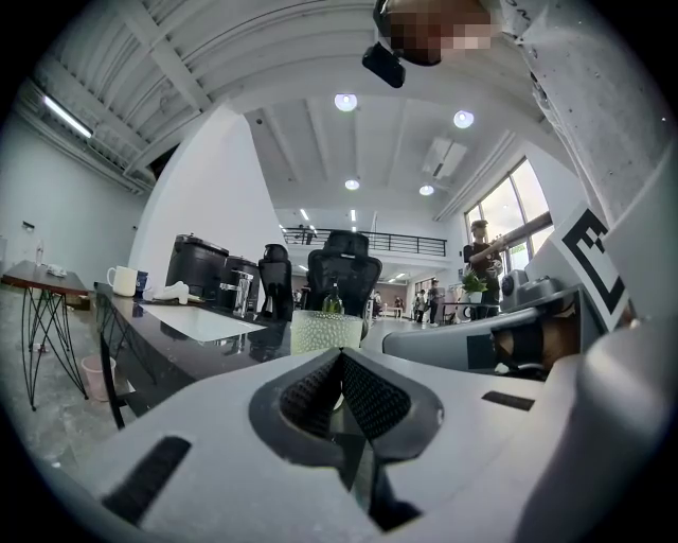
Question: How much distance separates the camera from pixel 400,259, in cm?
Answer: 670.2 centimeters

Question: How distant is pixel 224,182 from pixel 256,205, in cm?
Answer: 101.4 centimeters

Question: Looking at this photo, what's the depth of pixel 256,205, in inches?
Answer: 109.6 inches

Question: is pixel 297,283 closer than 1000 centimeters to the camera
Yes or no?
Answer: Yes

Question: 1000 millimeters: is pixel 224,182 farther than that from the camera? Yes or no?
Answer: Yes

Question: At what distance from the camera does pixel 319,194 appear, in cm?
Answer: 606.8 centimeters

